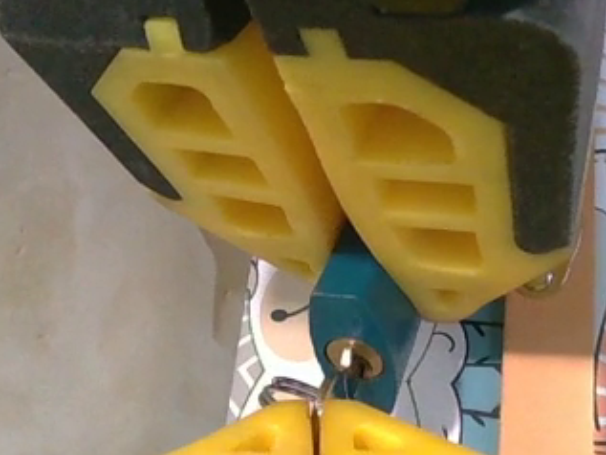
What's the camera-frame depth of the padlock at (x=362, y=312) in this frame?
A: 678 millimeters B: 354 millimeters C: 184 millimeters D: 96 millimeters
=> D: 96 millimeters
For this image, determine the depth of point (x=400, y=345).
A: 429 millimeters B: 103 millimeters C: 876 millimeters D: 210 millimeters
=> B: 103 millimeters
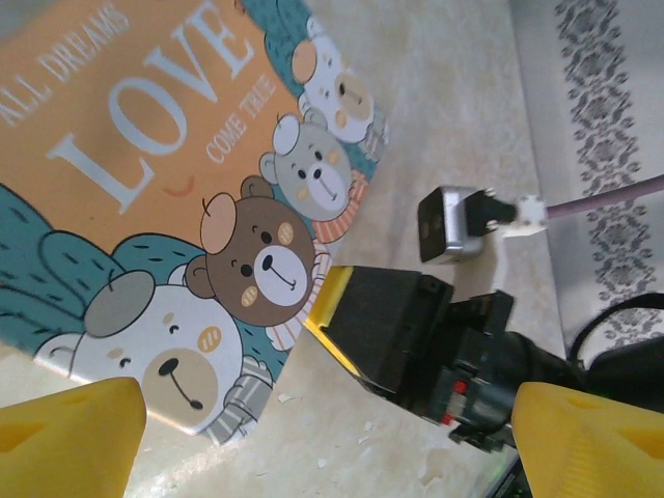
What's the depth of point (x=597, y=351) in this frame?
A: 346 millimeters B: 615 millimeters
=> B: 615 millimeters
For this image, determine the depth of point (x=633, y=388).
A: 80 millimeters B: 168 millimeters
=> B: 168 millimeters
